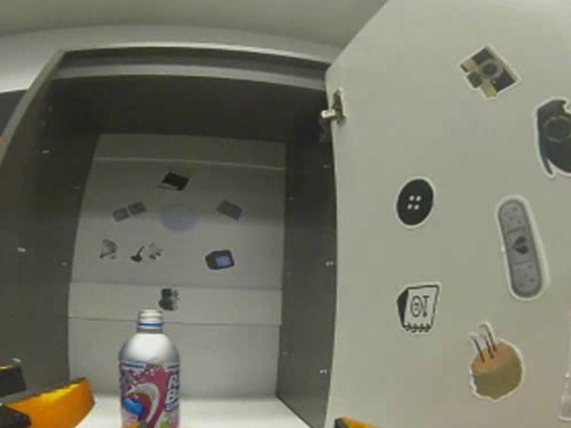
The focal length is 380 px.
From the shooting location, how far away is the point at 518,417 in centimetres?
12.0

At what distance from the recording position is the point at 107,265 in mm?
560

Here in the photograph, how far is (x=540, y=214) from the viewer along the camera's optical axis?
0.143 m

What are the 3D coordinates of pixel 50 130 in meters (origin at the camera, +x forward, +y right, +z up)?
(0.397, -0.294, 0.139)

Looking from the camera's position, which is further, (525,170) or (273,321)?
(273,321)

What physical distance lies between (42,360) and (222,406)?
0.283 m

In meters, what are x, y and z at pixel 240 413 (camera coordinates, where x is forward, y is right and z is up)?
(0.452, -0.059, -0.322)

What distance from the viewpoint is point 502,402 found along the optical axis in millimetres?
133

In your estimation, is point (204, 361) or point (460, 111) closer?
point (460, 111)

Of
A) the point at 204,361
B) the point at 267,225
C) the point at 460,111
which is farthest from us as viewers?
the point at 267,225

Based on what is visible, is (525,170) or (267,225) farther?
(267,225)

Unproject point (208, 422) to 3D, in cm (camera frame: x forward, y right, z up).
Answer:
(40.4, -9.8, -31.0)

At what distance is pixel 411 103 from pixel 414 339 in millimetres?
197

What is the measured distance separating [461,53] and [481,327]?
19.2 cm

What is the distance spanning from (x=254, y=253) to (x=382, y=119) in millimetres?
406

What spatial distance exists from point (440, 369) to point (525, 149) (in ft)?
0.486

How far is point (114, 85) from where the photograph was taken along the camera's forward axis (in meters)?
0.455

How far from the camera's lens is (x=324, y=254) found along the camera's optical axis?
1.442ft

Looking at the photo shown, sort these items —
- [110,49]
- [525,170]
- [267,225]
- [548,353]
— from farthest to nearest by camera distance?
1. [267,225]
2. [110,49]
3. [525,170]
4. [548,353]

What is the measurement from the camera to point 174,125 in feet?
2.080

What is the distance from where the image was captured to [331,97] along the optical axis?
1.470 ft

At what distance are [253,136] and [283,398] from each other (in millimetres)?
541

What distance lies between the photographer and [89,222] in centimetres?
57.8
